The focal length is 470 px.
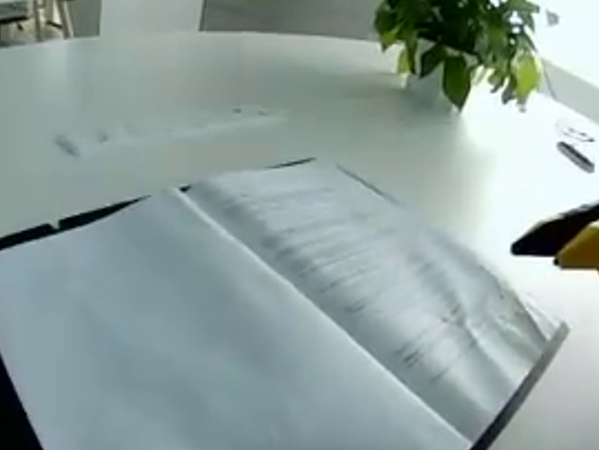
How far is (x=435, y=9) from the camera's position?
0.791 meters

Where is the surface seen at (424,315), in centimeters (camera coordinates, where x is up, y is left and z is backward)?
(-6.1, -8.7, -31.1)

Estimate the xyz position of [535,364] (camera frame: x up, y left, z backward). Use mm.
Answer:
(-93, -170, -291)

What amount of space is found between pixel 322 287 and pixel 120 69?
0.585 m

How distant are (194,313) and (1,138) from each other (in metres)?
0.346

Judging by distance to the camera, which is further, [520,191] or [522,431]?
[520,191]

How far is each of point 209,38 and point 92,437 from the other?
1025 mm

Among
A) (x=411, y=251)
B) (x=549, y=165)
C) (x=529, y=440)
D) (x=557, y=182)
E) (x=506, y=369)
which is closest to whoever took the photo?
(x=529, y=440)

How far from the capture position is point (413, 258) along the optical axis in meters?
0.371

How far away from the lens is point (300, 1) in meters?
2.964

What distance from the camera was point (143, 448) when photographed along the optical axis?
19.3cm

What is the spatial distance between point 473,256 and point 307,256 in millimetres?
158

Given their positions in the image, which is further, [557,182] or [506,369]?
[557,182]

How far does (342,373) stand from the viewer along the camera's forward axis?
10.05 inches

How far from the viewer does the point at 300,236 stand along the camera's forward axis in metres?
0.359

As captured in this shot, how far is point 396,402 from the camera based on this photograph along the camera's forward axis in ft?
0.800

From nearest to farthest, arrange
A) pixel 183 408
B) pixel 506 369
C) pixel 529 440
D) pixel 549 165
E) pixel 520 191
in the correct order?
1. pixel 183 408
2. pixel 529 440
3. pixel 506 369
4. pixel 520 191
5. pixel 549 165

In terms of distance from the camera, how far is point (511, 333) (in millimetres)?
310

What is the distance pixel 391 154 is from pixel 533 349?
1.140 ft

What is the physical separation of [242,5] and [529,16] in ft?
9.522

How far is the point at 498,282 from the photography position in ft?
1.184

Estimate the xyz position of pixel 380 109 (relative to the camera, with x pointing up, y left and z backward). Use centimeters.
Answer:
(19.7, -13.9, -77.2)

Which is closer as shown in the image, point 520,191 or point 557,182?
point 520,191
